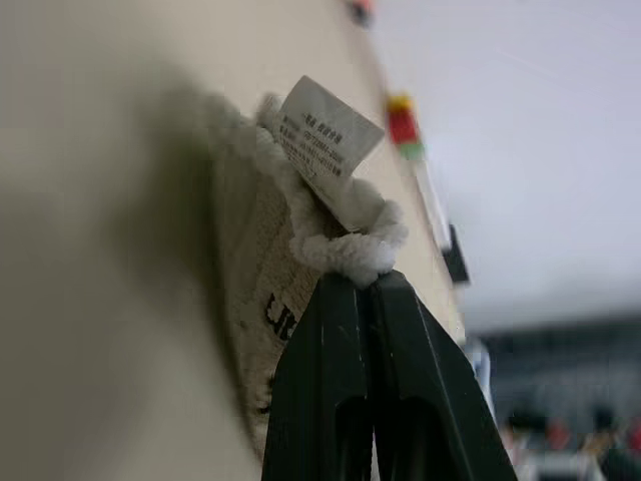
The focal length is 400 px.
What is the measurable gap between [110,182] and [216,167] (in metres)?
0.038

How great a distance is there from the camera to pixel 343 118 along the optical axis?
95 millimetres

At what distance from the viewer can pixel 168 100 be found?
12.9 cm

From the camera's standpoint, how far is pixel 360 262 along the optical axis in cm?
7.7

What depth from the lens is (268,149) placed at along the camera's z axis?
0.116 meters

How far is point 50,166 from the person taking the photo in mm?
86

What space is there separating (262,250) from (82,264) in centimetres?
4.6

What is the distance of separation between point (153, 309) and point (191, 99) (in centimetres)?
7.8

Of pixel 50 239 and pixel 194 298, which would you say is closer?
pixel 50 239

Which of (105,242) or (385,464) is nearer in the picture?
(385,464)

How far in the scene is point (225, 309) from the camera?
0.416ft

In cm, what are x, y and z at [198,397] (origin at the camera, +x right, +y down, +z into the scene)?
(-3.5, 4.5, 11.2)

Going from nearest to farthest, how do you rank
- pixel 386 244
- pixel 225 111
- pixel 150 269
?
pixel 386 244, pixel 150 269, pixel 225 111

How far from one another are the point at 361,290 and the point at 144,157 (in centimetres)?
7.8

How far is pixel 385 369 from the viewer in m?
0.063

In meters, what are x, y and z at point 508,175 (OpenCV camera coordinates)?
(0.397, -0.138, 0.829)

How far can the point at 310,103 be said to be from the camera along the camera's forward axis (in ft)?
0.330

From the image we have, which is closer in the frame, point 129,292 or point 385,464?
point 385,464

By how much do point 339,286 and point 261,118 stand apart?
82mm

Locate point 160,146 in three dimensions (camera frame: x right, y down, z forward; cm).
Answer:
(-5.0, -2.9, 12.1)

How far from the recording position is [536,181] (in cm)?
83.7

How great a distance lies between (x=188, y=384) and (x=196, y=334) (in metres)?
0.014

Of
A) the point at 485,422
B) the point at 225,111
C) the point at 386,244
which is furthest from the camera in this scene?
the point at 225,111
